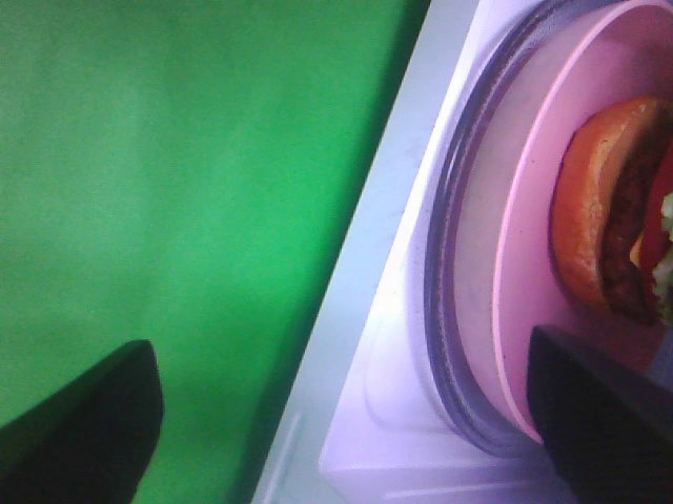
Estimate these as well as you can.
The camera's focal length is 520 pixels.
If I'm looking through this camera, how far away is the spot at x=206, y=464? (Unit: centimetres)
Roughly 22.1 centimetres from the viewpoint.

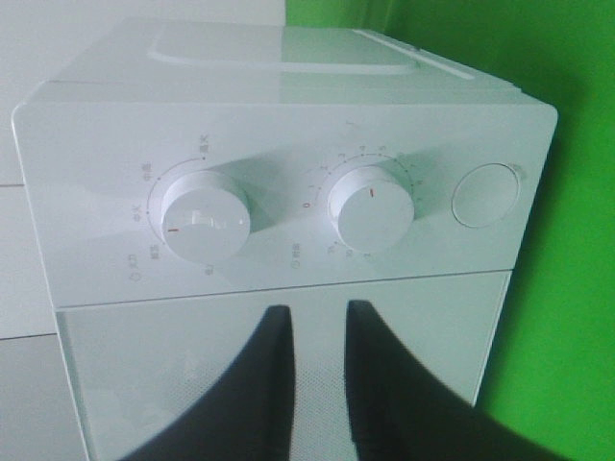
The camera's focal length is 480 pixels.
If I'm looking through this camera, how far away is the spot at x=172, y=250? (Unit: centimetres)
Roughly 20.3 centimetres from the viewpoint.

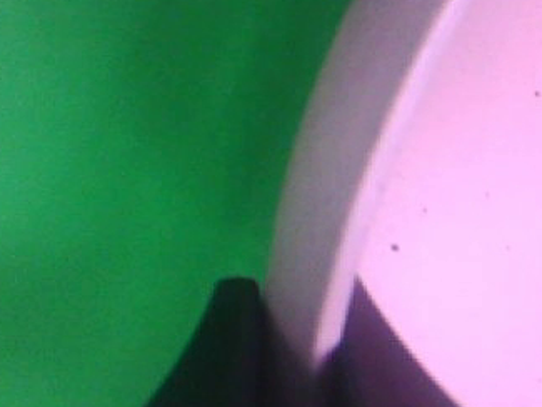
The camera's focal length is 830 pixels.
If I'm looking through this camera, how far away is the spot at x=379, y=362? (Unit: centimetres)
Roughly 9.0 centimetres from the viewpoint.

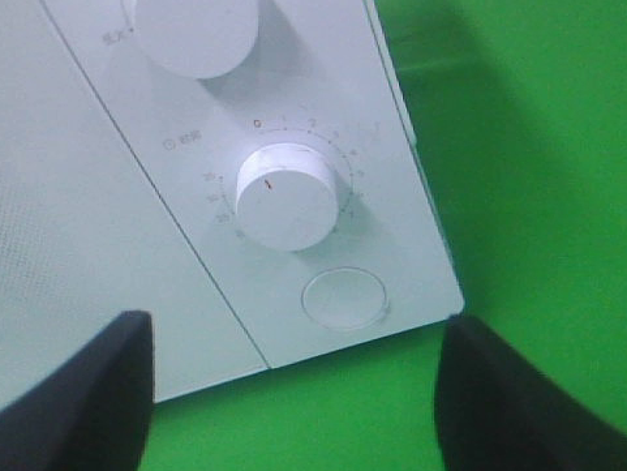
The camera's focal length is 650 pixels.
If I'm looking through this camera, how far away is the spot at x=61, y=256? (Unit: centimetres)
Roughly 25.8 centimetres from the viewpoint.

